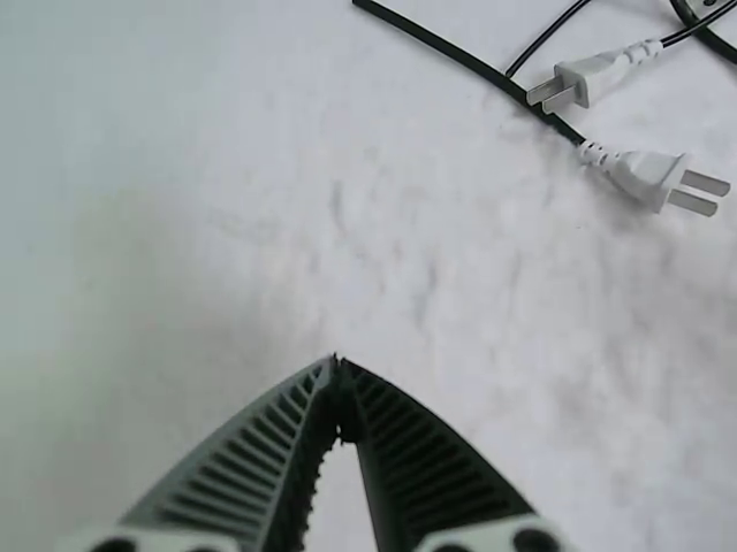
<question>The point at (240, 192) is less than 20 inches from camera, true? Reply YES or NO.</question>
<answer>YES.</answer>
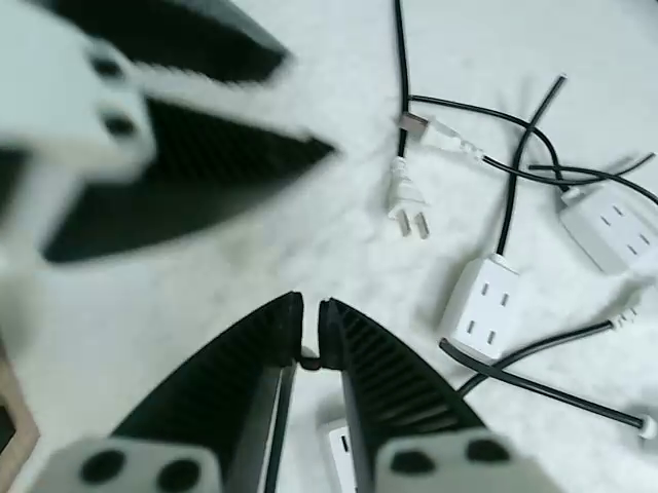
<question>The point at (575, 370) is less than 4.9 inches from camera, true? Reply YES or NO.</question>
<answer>NO.</answer>
